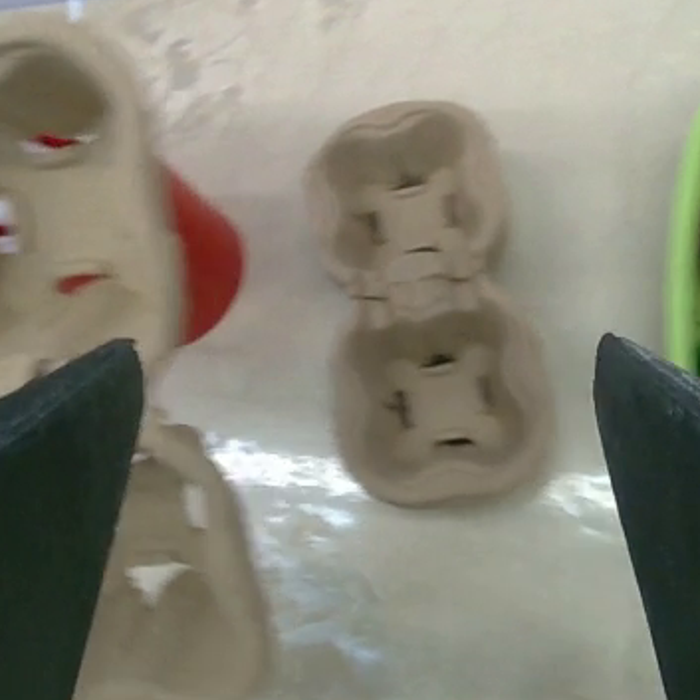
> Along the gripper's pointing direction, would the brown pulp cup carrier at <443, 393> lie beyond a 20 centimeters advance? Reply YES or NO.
NO.
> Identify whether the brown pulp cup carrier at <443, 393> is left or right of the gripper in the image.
Easy: right.
